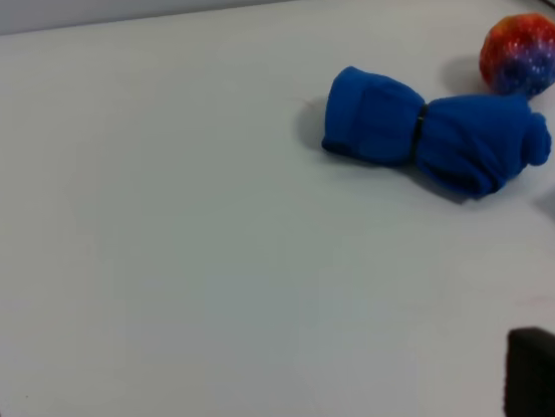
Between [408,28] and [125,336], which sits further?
[408,28]

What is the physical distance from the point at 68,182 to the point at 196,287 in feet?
0.530

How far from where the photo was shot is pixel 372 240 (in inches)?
16.98

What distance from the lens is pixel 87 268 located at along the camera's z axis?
0.434 m

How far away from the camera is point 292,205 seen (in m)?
0.462

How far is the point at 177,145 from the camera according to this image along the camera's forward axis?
20.52 inches

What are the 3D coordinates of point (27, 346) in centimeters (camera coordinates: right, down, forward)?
(-16.0, 8.8, 39.1)

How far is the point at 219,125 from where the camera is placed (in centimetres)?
53.6

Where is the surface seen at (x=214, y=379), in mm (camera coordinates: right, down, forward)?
(-38, 102, 364)

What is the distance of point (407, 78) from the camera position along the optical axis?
561mm

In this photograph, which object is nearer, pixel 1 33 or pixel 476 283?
pixel 476 283

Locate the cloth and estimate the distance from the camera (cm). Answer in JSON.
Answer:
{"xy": [434, 134], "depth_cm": 43.2}

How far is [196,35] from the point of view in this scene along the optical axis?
2.094 ft

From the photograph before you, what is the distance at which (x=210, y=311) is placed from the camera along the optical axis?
1.312 ft

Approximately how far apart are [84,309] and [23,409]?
0.242 ft

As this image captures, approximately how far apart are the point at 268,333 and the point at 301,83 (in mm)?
269

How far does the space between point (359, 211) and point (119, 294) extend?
0.181 meters
